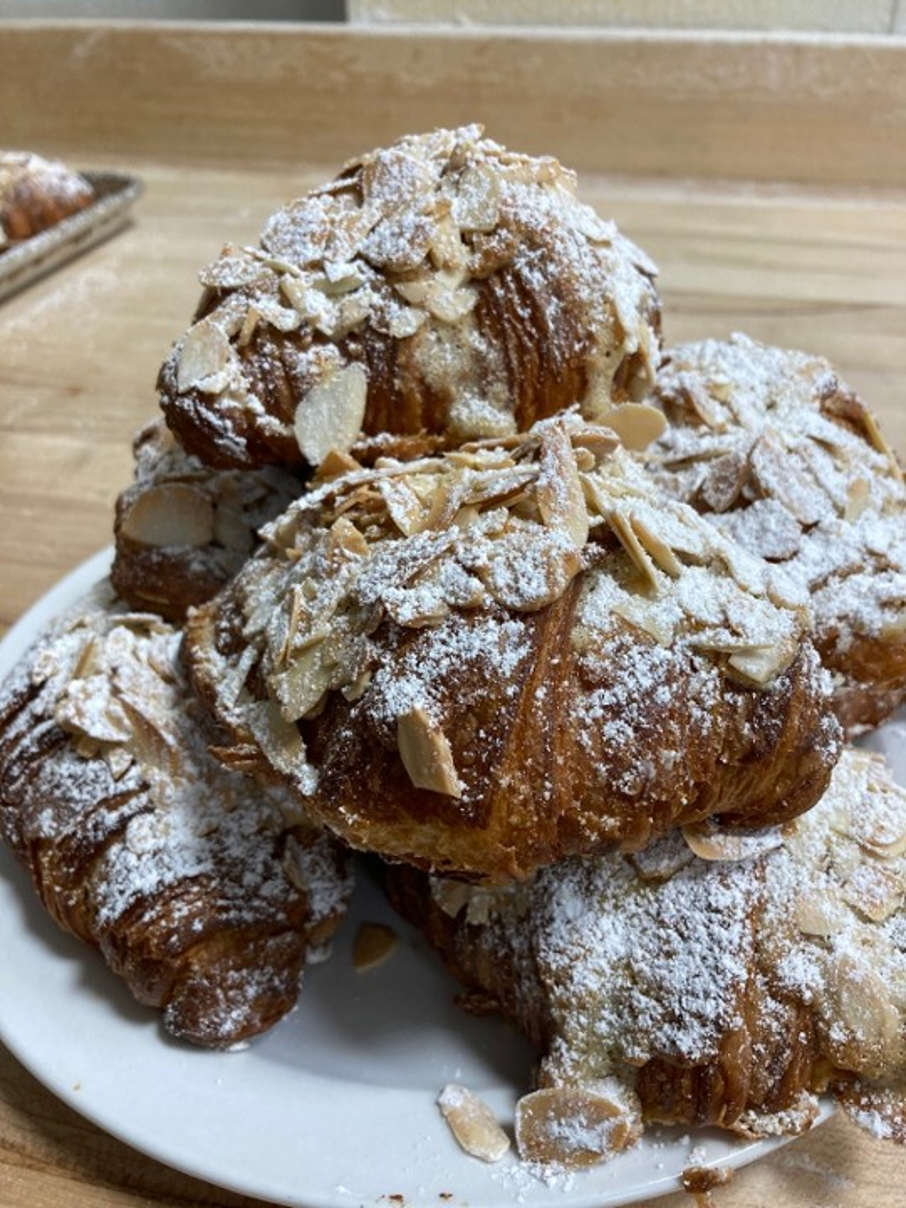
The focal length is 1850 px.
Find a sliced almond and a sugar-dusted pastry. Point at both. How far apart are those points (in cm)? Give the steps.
Sliced almond: pixel (576, 1124), depth ≈ 34.0 cm
Sugar-dusted pastry: pixel (512, 661), depth ≈ 33.2 cm
Gap in the image plane ≈ 8.6 cm
Depth gap = 34.0 - 33.2 = 0.8 cm
Distance = √(gap in the image plane² + depth gap²) = √(8.6² + 0.8²) = 8.6 cm
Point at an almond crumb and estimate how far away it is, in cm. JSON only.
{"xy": [472, 1123], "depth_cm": 34.7}
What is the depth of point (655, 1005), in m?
0.35
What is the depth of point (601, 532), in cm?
34.6
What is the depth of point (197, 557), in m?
0.42
